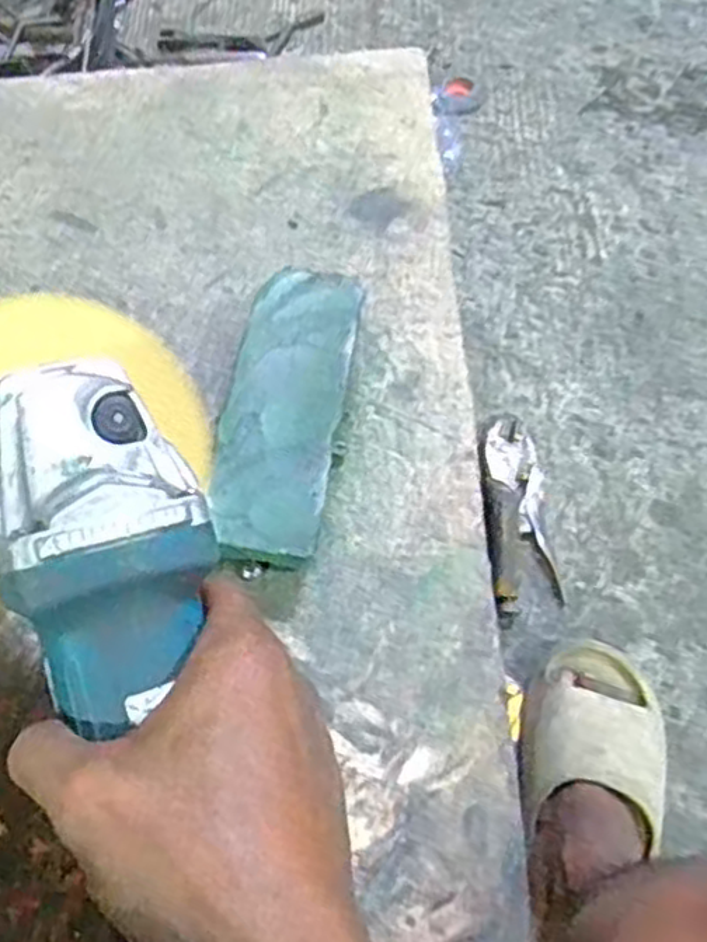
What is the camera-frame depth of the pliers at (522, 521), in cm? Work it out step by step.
Edges: (487, 425), (518, 613)
Actual size parallel to the image plane ~ 19.7 cm
Size in pixels = sqrt((518 - 487)**2 + (613 - 425)**2) = 191 px
Focal length ~ 890 px
Distance = focal length * actual size / size in pixels = 890 * 19.7 / 191 = 91.8 cm
